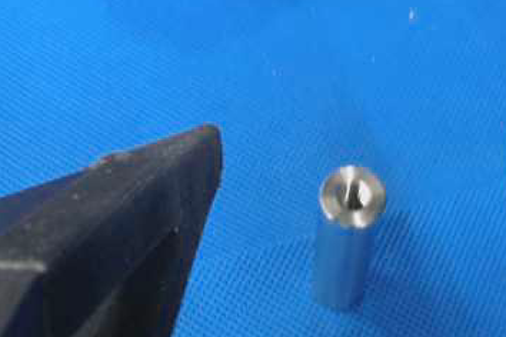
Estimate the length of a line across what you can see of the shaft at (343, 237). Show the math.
Real size ≈ 1.1 cm
Opposite edges: (316, 235), (372, 240)
Size in pixels = √((372 - 316)² + (240 - 235)²) = 56 px
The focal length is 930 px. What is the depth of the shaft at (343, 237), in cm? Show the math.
Depth = focal length × real size / size in pixels = 930 × 1.1 / 56 = 18.3 cm
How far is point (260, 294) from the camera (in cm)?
19.8
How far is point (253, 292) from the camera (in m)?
0.198
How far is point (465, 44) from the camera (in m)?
0.238
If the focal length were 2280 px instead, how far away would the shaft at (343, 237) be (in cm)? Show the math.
Depth = focal length × real size / size in pixels = 2280 × 1.1 / 56 = 44.8 cm
